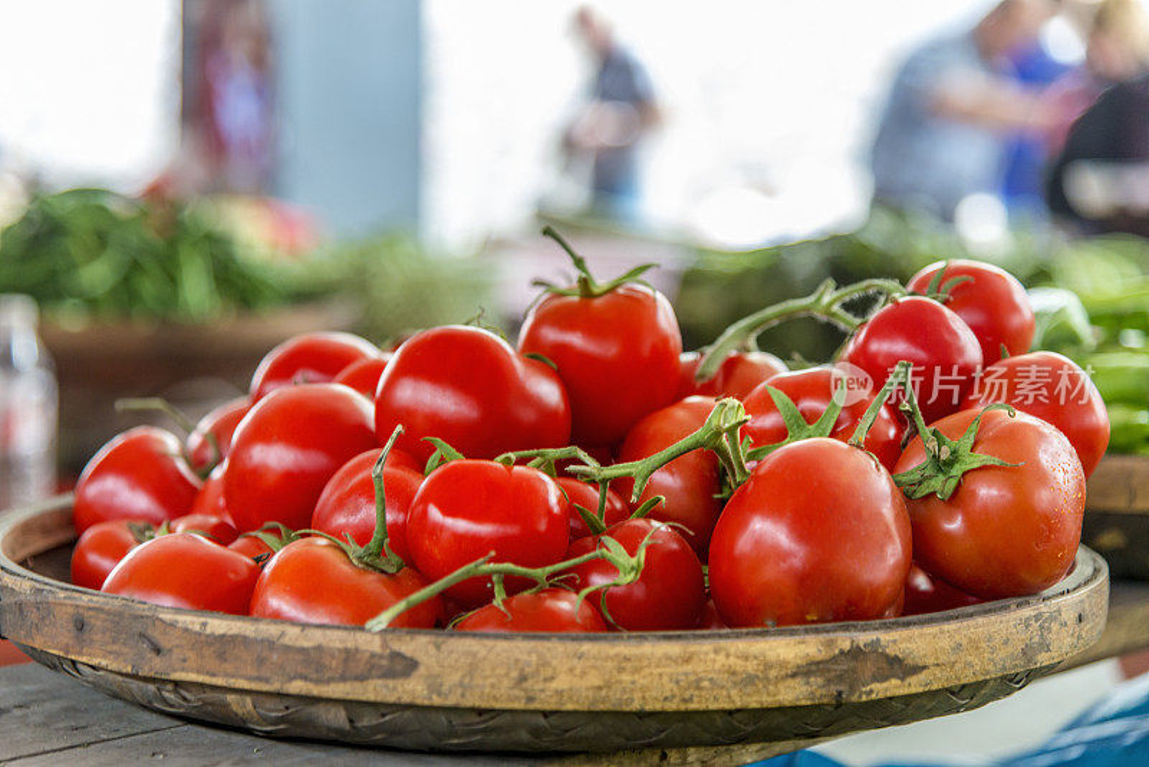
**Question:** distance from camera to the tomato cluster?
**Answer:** Around 0.669 meters.

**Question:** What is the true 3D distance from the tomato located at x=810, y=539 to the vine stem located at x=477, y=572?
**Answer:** Best guess: 0.117 meters.

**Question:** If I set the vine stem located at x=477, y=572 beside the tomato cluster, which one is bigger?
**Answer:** The tomato cluster is physically larger.

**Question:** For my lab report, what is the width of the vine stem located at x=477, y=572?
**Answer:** Something like 0.005 meters.

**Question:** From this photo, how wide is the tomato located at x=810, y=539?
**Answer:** 0.075 meters or so.

